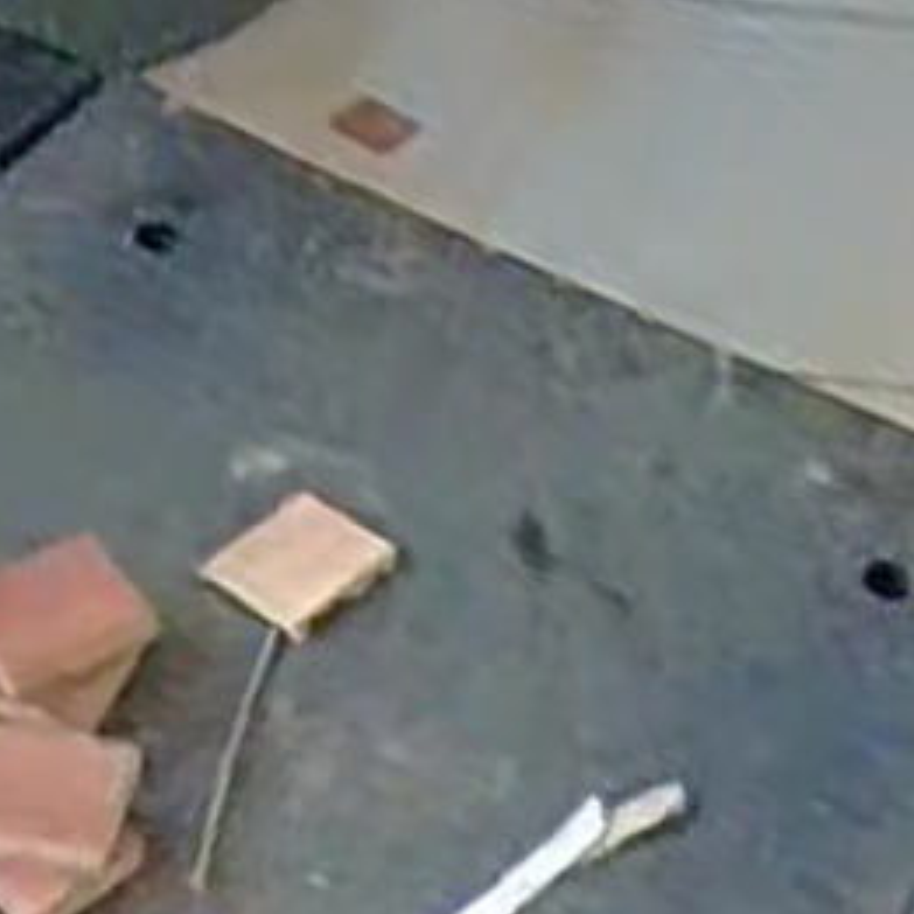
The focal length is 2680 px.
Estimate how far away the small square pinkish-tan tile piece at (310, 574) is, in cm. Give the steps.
Edge pixels: (199, 576), (398, 549)
Actual size ≈ 3.0 cm
Apparent size = √((398 − 199)² + (576 − 549)²) = 201 px
Depth = focal length × actual size / apparent size = 2680 × 3.0 / 201 = 40.0 cm
